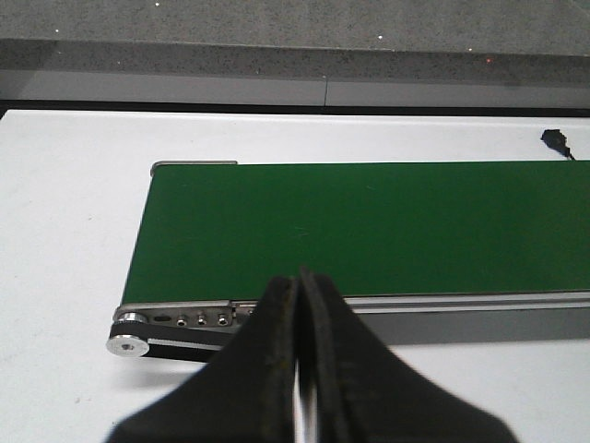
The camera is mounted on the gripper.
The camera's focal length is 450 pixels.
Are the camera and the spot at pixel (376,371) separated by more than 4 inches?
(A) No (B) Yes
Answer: A
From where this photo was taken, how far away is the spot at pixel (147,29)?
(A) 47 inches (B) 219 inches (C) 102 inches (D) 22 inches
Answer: D
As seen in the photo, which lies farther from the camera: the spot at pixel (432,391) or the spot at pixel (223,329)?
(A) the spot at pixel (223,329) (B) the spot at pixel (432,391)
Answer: A
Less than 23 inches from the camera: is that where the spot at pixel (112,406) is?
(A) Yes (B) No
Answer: A
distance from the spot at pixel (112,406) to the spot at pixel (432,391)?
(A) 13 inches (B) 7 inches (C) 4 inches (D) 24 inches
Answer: A
